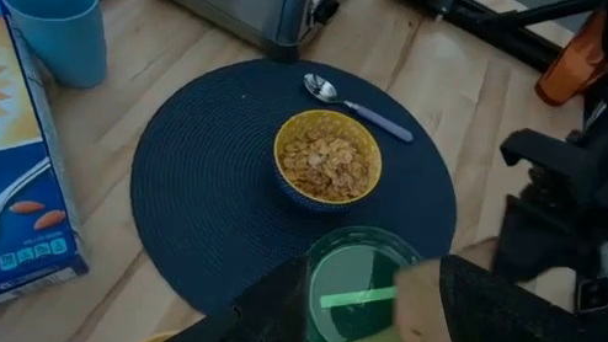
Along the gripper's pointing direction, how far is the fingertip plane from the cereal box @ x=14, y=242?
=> 0.19 m.
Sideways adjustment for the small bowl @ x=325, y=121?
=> Left by 0.03 m.
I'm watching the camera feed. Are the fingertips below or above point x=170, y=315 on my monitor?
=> Above.
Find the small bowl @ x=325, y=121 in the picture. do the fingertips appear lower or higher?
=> Lower.
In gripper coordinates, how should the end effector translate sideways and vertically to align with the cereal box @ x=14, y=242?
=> Left by 0.27 m, down by 0.08 m.
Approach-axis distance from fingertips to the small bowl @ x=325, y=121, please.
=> 0.37 m.
